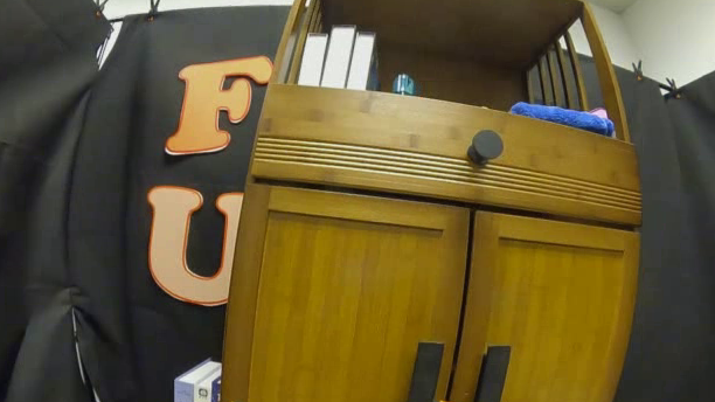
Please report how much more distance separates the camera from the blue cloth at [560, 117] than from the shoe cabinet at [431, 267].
72 mm
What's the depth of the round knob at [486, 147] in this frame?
429 mm
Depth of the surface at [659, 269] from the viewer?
883 mm
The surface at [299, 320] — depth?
424 mm
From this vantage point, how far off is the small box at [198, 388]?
499 mm
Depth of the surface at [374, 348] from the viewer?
421 mm
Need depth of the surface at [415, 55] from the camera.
904 mm
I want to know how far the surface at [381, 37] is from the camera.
875 mm
